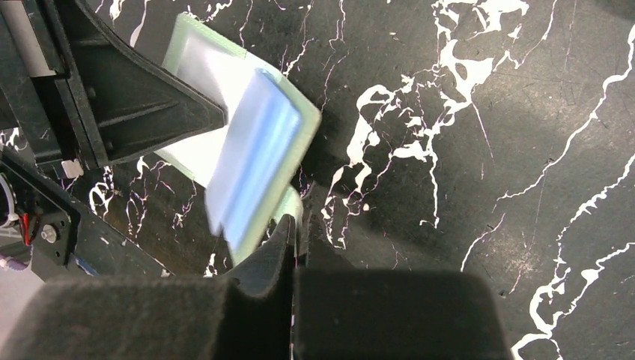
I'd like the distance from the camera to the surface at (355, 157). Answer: That's 20.3 cm.
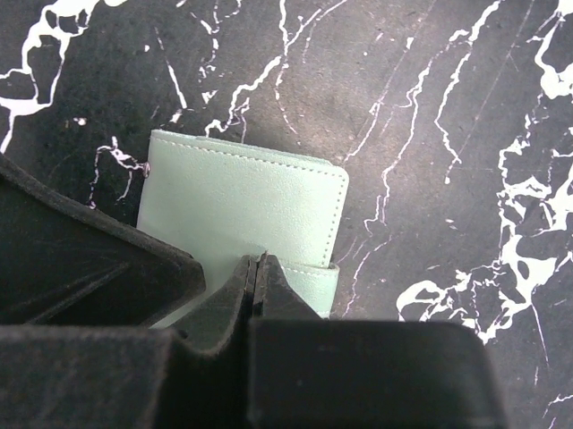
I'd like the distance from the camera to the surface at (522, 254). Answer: That's 17.5 cm.
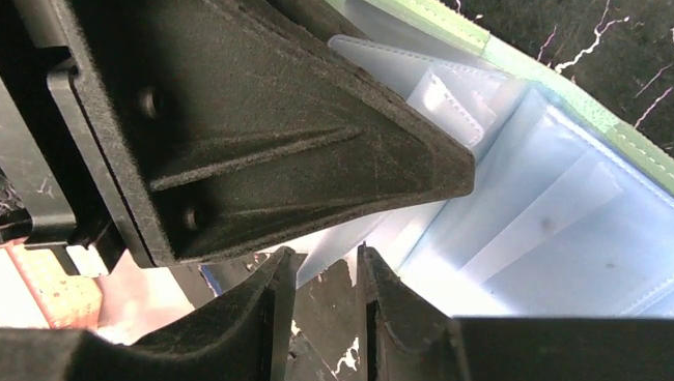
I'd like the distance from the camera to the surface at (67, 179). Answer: That's 9.6 cm.
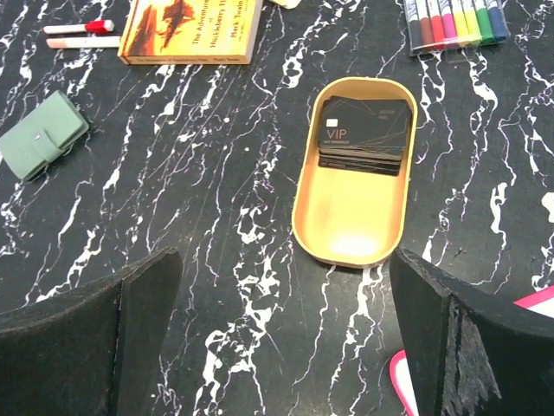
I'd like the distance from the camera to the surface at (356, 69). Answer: That's 43.2 cm.
